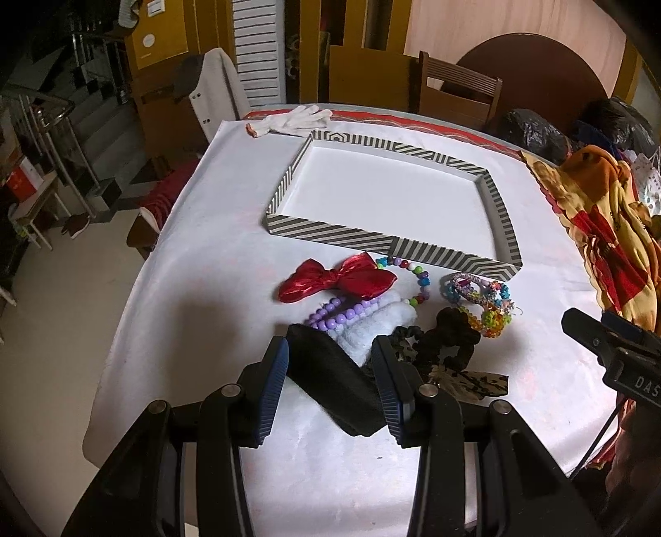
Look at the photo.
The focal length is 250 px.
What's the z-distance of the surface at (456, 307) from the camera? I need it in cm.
26.5 cm
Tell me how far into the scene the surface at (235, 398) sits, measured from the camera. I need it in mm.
71 mm
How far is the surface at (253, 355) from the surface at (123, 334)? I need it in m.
0.175 m
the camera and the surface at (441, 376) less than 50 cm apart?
yes
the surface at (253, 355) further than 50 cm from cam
no
